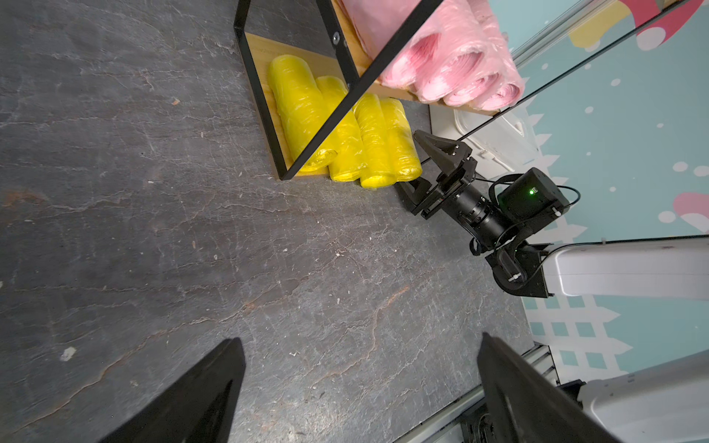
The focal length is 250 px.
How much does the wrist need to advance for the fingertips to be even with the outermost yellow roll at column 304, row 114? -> 24.1 cm.
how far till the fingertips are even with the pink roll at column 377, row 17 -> 13.3 cm.
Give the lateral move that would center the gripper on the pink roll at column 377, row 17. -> Right: 1.3 cm.
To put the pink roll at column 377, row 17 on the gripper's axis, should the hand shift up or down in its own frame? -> Up.
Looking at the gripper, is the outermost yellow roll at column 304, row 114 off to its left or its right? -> Left.
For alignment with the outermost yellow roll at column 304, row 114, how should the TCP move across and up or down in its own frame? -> Left: 6.1 cm, then up: 5.6 cm.
